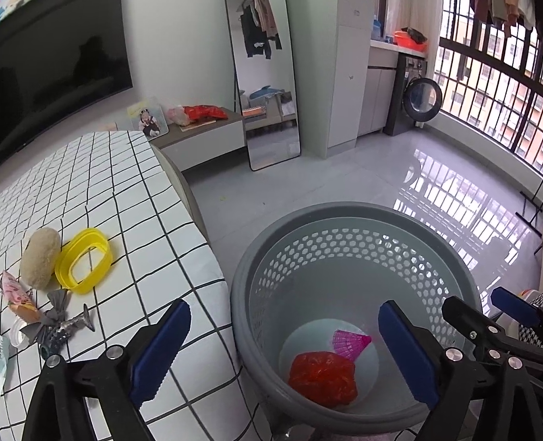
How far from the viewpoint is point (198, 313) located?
0.17 metres

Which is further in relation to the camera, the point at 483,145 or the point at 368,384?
the point at 483,145

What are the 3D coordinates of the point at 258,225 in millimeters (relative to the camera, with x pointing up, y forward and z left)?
(-24, 1261, 67)

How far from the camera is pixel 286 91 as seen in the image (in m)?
1.49

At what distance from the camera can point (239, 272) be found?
23.0cm

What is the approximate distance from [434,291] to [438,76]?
9.624ft

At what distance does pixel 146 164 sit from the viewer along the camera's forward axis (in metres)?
0.34

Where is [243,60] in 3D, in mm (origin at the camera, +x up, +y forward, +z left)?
(945, 1231, 174)

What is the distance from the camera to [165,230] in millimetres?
239

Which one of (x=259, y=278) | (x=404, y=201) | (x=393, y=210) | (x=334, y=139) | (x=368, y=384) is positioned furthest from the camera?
(x=334, y=139)

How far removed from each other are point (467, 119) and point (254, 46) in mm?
2398

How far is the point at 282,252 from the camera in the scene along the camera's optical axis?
0.29 metres

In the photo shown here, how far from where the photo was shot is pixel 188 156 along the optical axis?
132.6 cm

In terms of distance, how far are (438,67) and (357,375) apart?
3.04m

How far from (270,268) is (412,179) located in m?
1.68

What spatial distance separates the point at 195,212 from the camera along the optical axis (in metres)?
0.27

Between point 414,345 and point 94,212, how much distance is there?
0.35 metres

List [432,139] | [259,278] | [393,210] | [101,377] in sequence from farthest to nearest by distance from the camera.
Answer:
[432,139] > [393,210] > [259,278] > [101,377]

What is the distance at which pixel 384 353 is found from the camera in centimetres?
36.4

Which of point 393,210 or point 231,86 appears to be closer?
point 393,210

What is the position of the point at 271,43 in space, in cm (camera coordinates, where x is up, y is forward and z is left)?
(110.5, 125.5, 1.8)

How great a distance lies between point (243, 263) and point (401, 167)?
6.008 ft

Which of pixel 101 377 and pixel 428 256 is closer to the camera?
pixel 101 377
